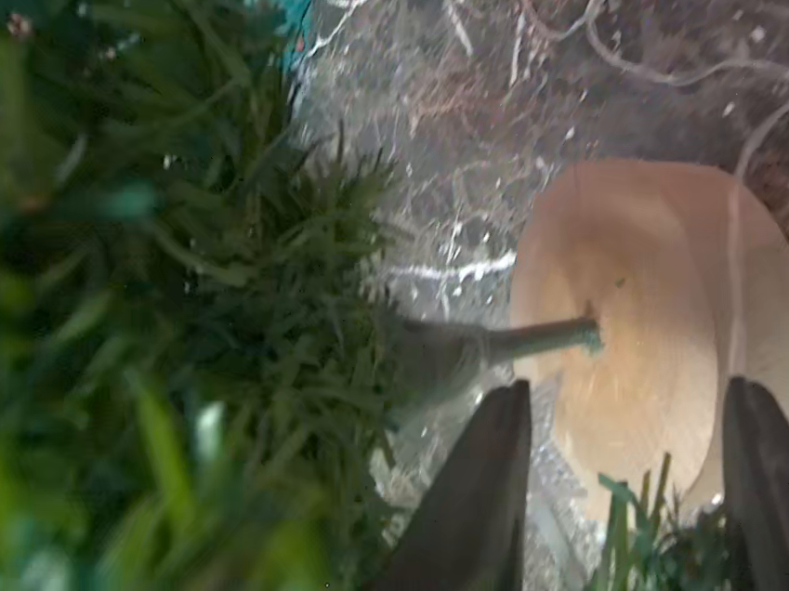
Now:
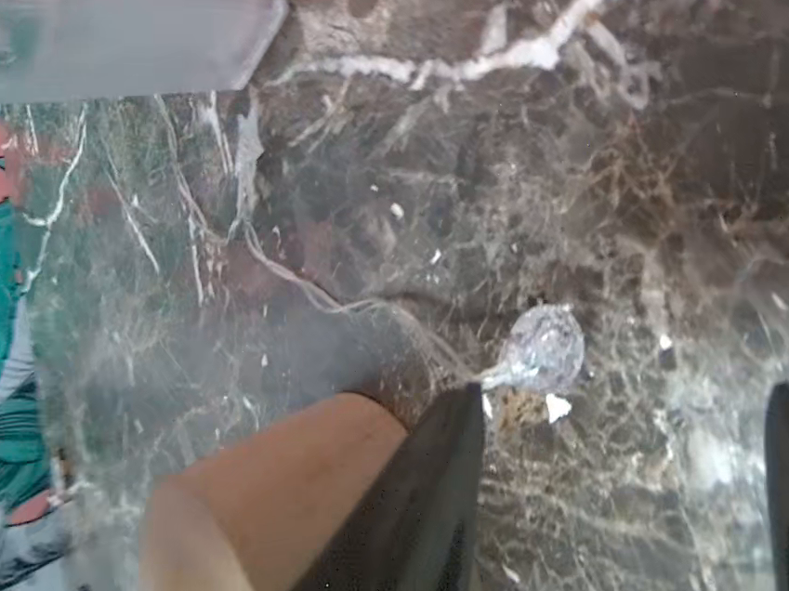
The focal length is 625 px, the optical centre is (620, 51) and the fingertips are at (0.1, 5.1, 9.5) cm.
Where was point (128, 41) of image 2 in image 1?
out of view
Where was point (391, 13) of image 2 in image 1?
out of view
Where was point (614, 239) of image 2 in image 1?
out of view
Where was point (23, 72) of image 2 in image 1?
out of view
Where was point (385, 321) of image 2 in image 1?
[716, 115]
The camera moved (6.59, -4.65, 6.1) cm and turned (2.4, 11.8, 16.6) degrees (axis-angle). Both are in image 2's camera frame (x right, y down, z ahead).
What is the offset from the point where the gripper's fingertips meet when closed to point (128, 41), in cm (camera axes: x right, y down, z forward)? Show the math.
In image 1: out of view, so can't triangulate
Depth ~ 19.1 cm
Right of the camera = (x - centre x) * depth / focal length = (128 - 620) * 19.1 / 625 = -15.0 cm
Down from the camera = (y - centre y) * depth / focal length = (41 - 51) * 19.1 / 625 = -0.3 cm
Offset = (right, down, depth) - fingertips = (-15.0, -0.3, 19.1) - (0.1, 5.1, 9.5) = (-15.1, -5.4, 9.6) cm
Between the fingers? no
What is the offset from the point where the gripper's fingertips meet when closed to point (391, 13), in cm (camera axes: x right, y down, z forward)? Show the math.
In image 1: out of view, so can't triangulate
Depth ~ 17.7 cm
Right of the camera = (x - centre x) * depth / focal length = (391 - 620) * 17.7 / 625 = -6.5 cm
Down from the camera = (y - centre y) * depth / focal length = (13 - 51) * 17.7 / 625 = -1.1 cm
Offset = (right, down, depth) - fingertips = (-6.5, -1.1, 17.7) - (0.1, 5.1, 9.5) = (-6.6, -6.2, 8.2) cm
Between the fingers? no
